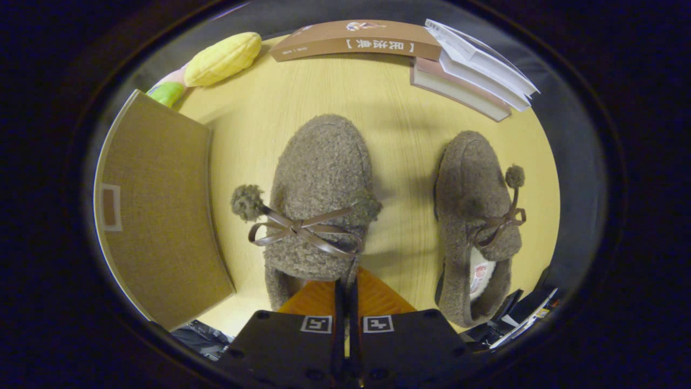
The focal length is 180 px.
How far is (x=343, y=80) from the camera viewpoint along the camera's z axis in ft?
0.610

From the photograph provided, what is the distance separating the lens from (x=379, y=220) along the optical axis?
0.565 ft

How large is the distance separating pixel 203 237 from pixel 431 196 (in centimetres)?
25.9

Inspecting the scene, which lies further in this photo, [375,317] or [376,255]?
[376,255]

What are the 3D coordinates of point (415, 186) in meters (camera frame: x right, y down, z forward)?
(0.067, -0.018, 0.174)

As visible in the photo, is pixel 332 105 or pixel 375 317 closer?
pixel 375 317

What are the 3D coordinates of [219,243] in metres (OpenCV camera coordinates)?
(-0.165, 0.061, 0.173)

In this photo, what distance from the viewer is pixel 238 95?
0.185 metres

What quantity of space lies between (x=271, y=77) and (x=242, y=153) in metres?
0.153

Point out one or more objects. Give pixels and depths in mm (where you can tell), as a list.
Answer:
- corn-shaped plush toy (221, 59)
- tan fabric storage box (156, 210)
- brown book (353, 40)
- yellow table (399, 135): 180 mm

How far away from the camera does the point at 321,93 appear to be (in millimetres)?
184

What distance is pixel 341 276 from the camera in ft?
0.371

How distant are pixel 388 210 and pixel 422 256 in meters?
0.067

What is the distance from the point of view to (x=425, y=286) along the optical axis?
163 millimetres

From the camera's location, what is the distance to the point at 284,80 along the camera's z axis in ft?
0.610

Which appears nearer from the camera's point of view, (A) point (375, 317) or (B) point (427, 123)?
(A) point (375, 317)

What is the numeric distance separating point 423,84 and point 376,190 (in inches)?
7.30

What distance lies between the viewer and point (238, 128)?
0.598 ft
